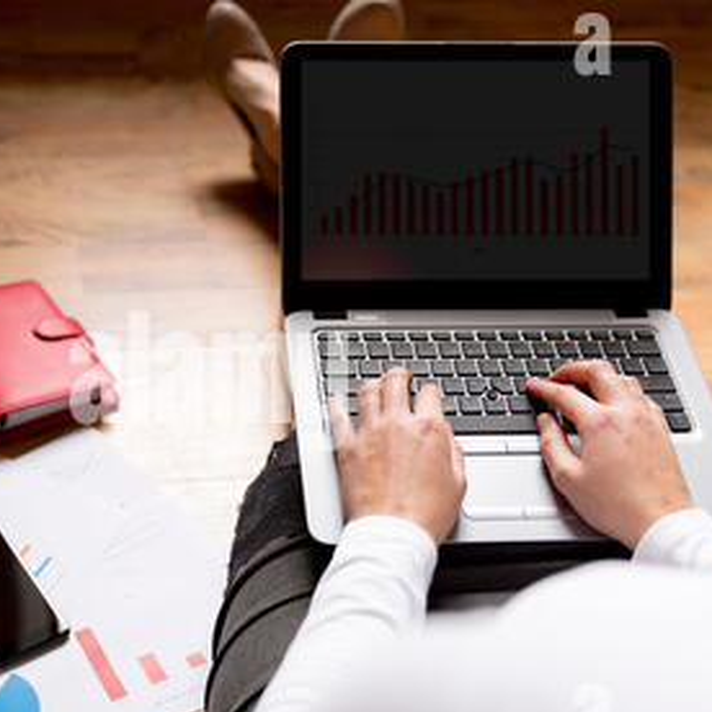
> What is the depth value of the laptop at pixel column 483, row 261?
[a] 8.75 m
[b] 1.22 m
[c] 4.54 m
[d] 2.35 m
b
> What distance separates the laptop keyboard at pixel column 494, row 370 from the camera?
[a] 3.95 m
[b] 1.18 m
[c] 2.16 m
b
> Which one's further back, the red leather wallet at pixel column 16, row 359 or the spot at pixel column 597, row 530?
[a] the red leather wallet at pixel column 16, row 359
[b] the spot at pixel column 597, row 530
a
